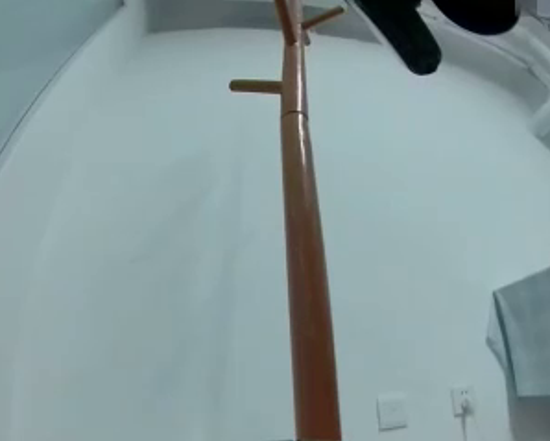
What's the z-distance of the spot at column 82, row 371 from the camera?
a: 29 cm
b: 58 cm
b
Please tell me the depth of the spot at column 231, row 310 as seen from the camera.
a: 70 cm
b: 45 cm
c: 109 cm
a
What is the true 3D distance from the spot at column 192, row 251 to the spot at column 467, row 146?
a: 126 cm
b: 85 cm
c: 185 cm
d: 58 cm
a
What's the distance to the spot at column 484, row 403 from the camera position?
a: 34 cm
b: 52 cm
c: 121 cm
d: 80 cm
b
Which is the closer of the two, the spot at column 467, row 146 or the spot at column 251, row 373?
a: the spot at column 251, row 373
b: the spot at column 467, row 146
a
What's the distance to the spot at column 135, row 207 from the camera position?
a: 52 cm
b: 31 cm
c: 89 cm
c
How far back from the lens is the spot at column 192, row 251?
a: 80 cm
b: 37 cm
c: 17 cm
a
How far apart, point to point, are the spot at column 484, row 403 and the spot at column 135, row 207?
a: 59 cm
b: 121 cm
b
